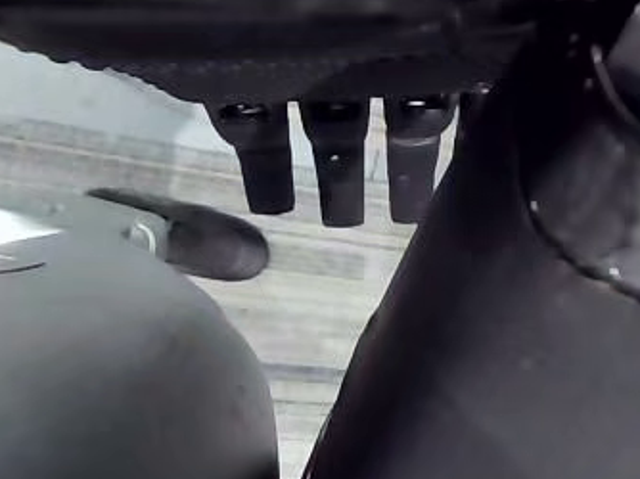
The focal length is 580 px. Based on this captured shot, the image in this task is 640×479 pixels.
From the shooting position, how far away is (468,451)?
76 mm

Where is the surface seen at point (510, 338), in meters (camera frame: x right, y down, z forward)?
(0.022, 0.012, 0.067)

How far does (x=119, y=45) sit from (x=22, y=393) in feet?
0.375

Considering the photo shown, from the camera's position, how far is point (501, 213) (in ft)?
0.211

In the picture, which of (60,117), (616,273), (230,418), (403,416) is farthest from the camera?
(60,117)

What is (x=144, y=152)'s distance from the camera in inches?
24.97

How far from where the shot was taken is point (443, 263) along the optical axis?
0.073m

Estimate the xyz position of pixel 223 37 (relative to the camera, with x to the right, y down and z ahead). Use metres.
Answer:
(-0.012, -0.025, 0.071)

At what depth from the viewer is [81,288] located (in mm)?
173

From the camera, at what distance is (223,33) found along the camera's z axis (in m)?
0.070

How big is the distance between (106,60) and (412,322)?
5.1 cm

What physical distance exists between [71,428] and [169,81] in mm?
97

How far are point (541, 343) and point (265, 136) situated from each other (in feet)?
0.294

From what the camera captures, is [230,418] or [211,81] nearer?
[211,81]

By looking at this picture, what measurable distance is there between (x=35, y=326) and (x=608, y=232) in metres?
0.125

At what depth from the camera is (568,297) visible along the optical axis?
6.2cm

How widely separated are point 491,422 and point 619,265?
0.085ft

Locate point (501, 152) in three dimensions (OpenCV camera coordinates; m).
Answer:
(0.021, -0.010, 0.064)

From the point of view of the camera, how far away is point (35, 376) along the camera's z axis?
15.9cm

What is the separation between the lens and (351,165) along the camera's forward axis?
0.156m

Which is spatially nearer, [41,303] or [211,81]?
[211,81]

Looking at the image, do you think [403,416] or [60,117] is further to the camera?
[60,117]

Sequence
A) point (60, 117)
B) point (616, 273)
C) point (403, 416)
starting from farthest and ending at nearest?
point (60, 117), point (403, 416), point (616, 273)
